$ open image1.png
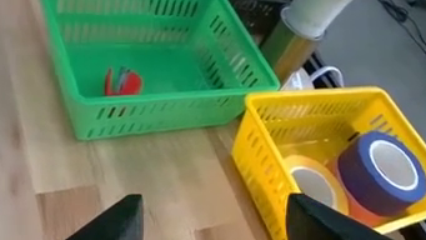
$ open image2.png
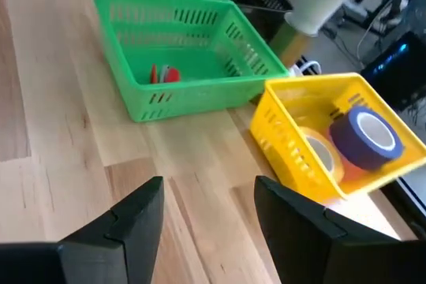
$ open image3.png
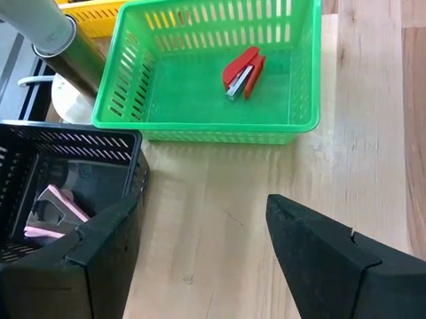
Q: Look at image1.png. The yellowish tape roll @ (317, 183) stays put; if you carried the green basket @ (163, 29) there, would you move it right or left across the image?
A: right
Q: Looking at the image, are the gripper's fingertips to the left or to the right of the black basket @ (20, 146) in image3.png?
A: right
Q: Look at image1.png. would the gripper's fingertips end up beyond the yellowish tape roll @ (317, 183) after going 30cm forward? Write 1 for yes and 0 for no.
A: 1
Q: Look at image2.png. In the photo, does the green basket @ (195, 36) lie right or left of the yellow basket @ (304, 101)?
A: left
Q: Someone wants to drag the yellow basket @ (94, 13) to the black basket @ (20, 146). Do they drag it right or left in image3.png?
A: left
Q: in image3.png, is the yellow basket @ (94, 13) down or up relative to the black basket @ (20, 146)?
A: up
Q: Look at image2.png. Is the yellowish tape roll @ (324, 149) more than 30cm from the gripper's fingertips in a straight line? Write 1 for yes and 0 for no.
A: 0
